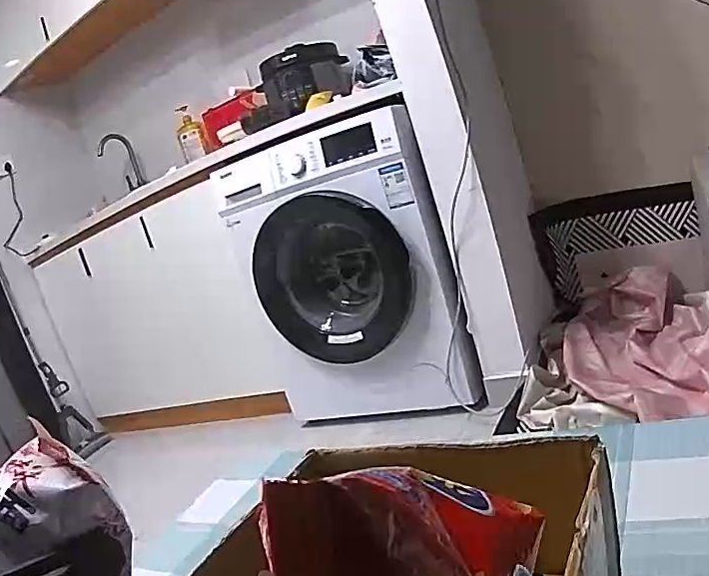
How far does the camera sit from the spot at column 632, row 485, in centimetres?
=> 43.5 centimetres
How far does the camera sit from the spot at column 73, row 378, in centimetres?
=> 298.3 centimetres
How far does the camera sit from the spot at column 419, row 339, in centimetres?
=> 193.0 centimetres
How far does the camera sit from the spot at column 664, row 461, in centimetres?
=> 45.3 centimetres
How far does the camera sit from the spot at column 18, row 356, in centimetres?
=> 273.4 centimetres
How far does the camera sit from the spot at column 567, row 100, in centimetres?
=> 209.4 centimetres
